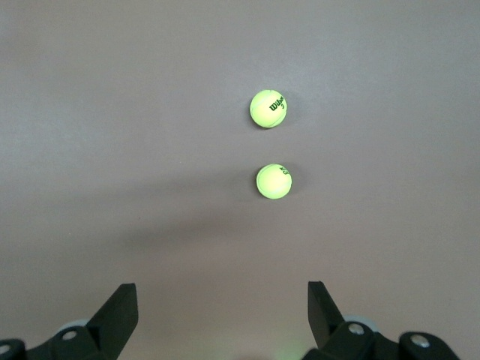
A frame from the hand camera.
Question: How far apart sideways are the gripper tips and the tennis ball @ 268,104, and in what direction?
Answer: 62 mm right

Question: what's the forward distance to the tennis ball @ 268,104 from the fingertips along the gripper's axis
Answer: about 366 mm

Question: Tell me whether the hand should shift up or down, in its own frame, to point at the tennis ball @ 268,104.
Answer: up

